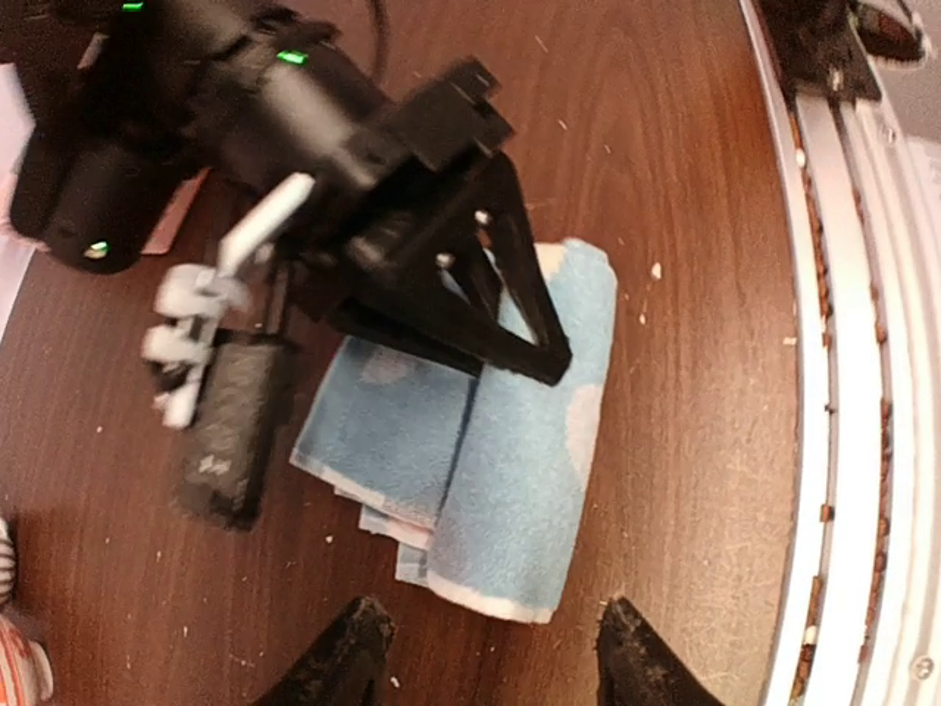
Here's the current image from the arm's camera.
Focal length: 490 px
Operator: Ignoring left-right and up-down, how far ahead of the fingers along the gripper's axis is the blue towel seen at (468, 469)? In centimeters, please.
Robot: 7.9 centimetres.
